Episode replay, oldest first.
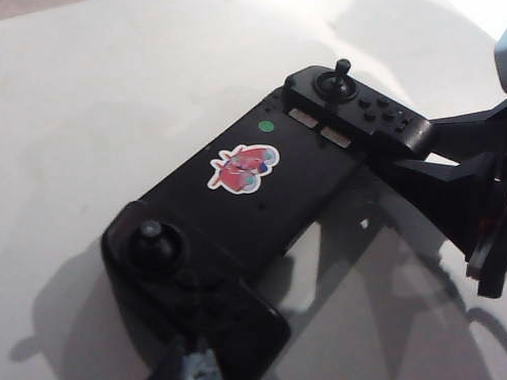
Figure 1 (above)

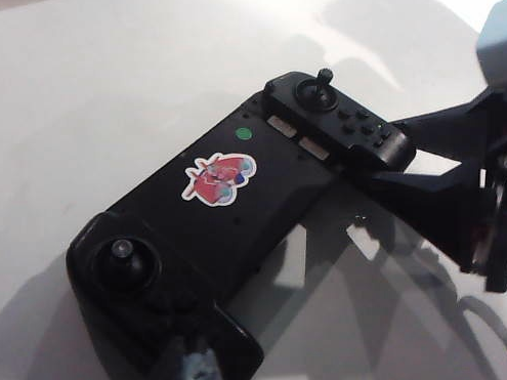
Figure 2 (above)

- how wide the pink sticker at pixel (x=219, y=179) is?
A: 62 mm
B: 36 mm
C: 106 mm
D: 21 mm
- B
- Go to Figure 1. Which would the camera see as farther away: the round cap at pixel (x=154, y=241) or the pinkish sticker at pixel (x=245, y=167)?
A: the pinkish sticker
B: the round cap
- A
